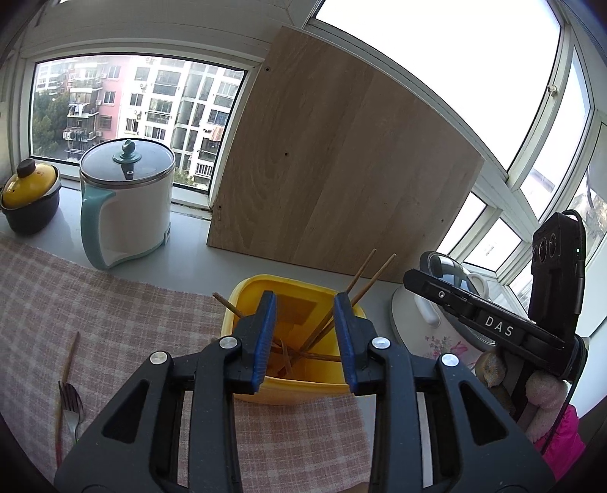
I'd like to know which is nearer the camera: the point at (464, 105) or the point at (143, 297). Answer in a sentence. The point at (143, 297) is closest.
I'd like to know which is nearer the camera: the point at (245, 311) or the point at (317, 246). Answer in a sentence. The point at (245, 311) is closest.
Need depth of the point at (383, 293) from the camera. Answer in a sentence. The depth is 54.0 cm.
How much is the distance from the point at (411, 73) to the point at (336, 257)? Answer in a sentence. It's about 47.0 cm.
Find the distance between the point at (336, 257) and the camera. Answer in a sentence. It's about 50.0 cm away.
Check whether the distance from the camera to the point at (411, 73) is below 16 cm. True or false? false
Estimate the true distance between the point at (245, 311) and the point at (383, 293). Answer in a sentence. I'd say 40.5 cm.
